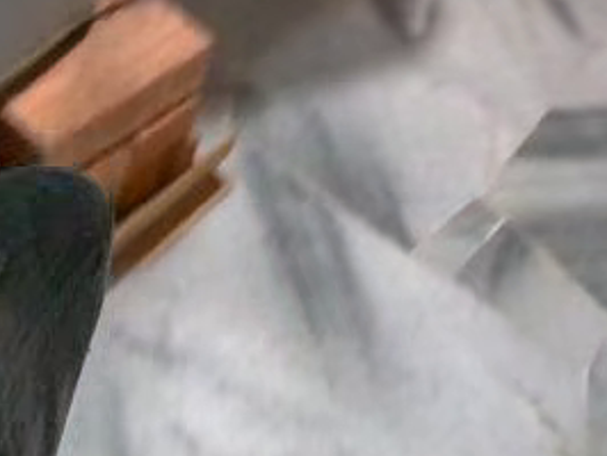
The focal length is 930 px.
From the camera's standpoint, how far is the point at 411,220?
3.476 ft

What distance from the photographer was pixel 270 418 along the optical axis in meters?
0.891

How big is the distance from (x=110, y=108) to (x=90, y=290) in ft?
2.360

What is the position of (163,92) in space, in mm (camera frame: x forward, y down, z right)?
(851, -126, -130)

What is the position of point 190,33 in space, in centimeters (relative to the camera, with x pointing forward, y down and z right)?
(86.8, -18.6, -10.8)

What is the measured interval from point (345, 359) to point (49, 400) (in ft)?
2.842

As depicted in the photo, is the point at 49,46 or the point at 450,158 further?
the point at 450,158

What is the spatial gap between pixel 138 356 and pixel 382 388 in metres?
0.243

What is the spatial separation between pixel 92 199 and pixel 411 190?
99.3 cm

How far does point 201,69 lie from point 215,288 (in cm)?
22.4

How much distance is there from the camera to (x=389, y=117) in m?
1.141

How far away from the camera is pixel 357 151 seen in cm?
109.6

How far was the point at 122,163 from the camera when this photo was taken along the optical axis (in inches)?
34.04

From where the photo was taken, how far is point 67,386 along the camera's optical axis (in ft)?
0.306

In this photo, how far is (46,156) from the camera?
77.4 centimetres

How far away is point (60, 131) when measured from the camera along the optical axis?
772 millimetres

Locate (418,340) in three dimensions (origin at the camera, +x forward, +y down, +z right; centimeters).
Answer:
(97.3, 11.7, 12.0)

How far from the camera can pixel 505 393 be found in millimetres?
965

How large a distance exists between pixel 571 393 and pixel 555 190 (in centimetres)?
27.6

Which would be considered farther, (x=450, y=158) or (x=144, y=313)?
(x=450, y=158)
